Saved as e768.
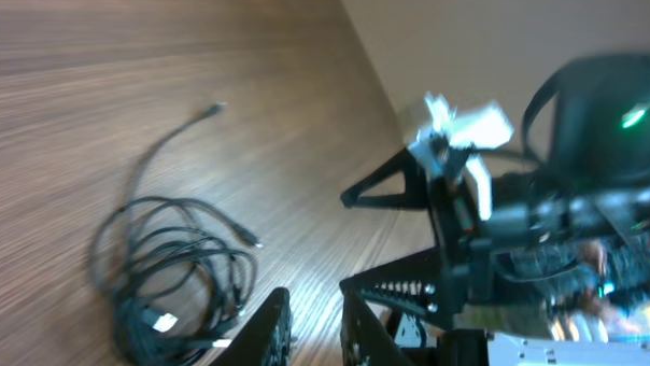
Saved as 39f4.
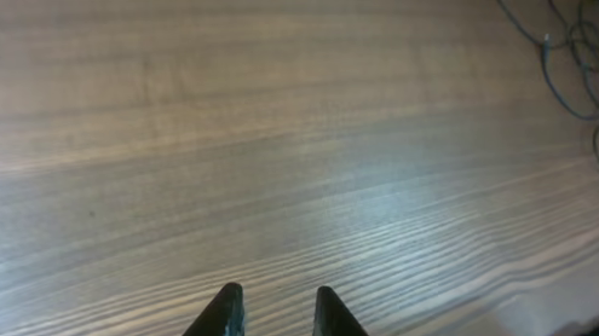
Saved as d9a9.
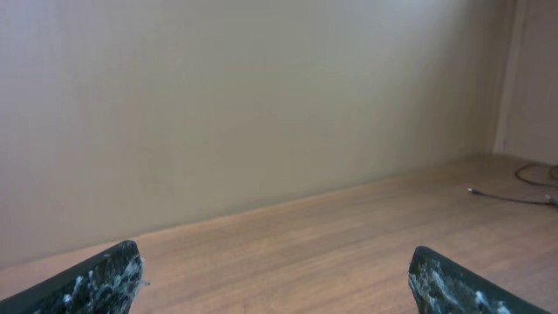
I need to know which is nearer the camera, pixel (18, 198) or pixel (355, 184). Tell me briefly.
Pixel (18, 198), by the look of it.
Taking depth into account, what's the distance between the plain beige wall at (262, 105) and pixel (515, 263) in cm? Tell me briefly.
It comes to 53.6 centimeters.
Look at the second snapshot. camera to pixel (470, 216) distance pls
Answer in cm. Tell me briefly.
That's 52.0 centimeters.
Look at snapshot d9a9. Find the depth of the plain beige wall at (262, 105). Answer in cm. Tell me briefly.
The camera is 64.0 centimeters from the plain beige wall at (262, 105).
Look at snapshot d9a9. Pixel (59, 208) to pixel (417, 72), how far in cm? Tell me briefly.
About 89.9 centimeters, straight-line.
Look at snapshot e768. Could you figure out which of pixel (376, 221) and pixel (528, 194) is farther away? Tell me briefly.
Pixel (376, 221) is more distant.
